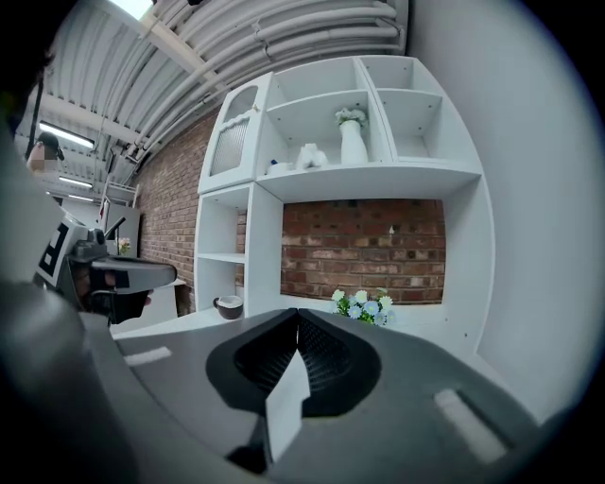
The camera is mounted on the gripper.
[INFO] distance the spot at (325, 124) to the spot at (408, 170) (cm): 40.7
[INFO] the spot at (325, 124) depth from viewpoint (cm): 49.9
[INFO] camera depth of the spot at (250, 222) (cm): 41.6
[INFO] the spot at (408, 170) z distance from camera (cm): 29.8
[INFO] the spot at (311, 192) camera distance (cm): 51.3
